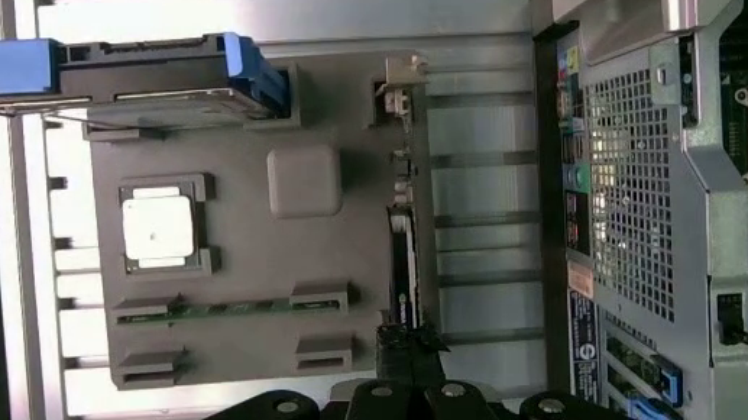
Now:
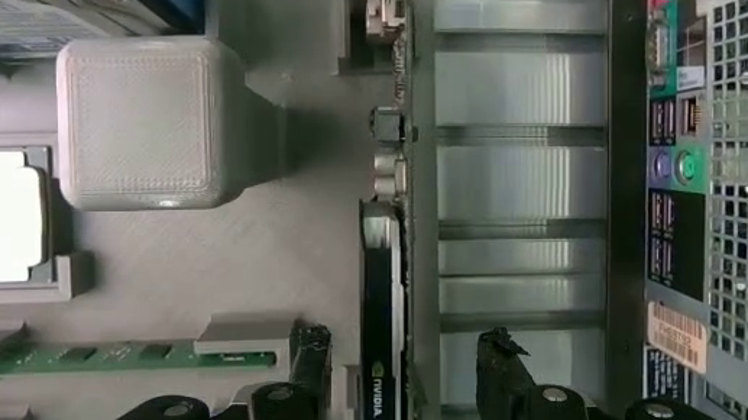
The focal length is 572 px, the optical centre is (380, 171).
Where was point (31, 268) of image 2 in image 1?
[186, 257]
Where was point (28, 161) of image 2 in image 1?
[181, 192]
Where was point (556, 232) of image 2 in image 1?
[511, 220]
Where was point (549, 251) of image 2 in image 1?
[506, 232]
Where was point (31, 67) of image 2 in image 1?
[177, 133]
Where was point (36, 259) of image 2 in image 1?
[190, 252]
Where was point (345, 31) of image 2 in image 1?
[372, 108]
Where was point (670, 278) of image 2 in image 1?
[576, 245]
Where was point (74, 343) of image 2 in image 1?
[210, 304]
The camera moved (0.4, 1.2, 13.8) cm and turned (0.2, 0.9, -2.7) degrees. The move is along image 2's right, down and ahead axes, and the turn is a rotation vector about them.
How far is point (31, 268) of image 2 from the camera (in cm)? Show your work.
Same point in image 1: (186, 257)
Lens distortion: small
Without the rotation = (186, 257) rotated by (-0.2, -0.9, 2.7) degrees = (172, 250)
Shift in x = 172 − 31 = 141 px
Pixels from centre = 172 − 380 = -208 px
Depth = (focal length × move right − pixels from centre × move ahead) ÷ shift = (572 × 0.4 − (-208) × 13.8) ÷ 141 = (228.8 − (-2870.4)) ÷ 141 = 3099.2 ÷ 141 = 22.0 cm
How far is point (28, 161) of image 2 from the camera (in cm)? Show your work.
Same point in image 1: (181, 192)
Lens distortion: small
Without the rotation = (181, 192) rotated by (-0.2, -0.9, 2.7) degrees = (170, 184)
Shift in x = 170 − 28 = 142 px
Pixels from centre = 170 − 380 = -210 px
Depth = (focal length × move right − pixels from centre × move ahead) ÷ shift = (572 × 0.4 − (-210) × 13.8) ÷ 142 = (228.8 − (-2898)) ÷ 142 = 3126.8 ÷ 142 = 22.0 cm
